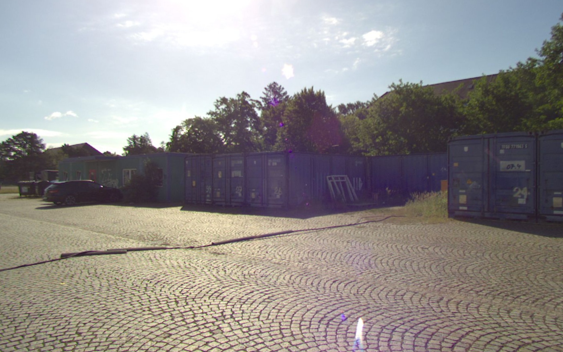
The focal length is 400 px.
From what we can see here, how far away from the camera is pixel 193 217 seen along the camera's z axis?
53.2 feet

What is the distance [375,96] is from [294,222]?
24.6 metres

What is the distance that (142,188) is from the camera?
1012 inches

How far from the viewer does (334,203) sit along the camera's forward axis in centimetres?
1781

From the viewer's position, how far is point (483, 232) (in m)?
10.1

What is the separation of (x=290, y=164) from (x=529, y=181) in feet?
31.0

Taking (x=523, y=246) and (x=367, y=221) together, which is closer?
(x=523, y=246)

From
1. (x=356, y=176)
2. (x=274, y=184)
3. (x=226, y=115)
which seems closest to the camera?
(x=274, y=184)

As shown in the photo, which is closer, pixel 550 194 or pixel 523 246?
pixel 523 246

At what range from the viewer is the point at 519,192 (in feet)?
37.7

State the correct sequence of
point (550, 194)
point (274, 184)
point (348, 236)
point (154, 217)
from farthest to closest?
point (274, 184)
point (154, 217)
point (550, 194)
point (348, 236)

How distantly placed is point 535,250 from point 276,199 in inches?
454

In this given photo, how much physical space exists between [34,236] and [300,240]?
7.49 m

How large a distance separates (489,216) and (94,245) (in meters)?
11.0

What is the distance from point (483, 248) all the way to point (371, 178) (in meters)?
14.9

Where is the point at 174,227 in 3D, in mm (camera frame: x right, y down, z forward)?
(-3457, 1625, 13126)

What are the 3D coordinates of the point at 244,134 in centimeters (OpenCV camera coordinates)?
(-502, -548, 5495)

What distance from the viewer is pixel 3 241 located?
34.0ft

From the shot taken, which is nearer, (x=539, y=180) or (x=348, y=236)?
(x=348, y=236)

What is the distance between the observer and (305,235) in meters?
10.6

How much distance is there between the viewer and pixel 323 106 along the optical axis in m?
50.3

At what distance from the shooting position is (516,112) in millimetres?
29629

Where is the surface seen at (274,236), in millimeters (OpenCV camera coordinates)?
(-169, 1509, 10441)
